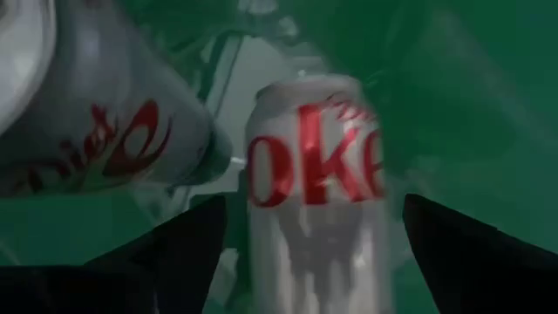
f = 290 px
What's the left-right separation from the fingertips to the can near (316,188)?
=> 0.3cm right
